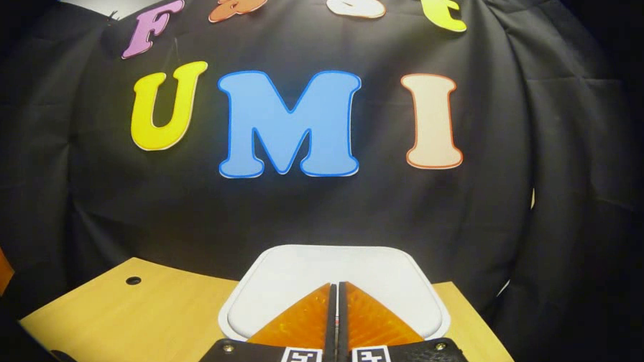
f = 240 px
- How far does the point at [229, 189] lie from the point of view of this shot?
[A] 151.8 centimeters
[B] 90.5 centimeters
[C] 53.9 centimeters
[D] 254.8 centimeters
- [C] 53.9 centimeters
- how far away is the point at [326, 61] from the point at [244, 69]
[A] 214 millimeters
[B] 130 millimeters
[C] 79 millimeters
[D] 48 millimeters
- [A] 214 millimeters
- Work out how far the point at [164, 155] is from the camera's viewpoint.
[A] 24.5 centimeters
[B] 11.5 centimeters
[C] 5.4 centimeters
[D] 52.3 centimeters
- [D] 52.3 centimeters
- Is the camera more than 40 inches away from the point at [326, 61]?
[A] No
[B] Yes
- [A] No
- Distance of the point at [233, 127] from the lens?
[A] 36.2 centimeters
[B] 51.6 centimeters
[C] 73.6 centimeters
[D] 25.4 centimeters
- [B] 51.6 centimeters
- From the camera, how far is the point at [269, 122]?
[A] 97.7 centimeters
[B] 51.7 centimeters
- [B] 51.7 centimeters
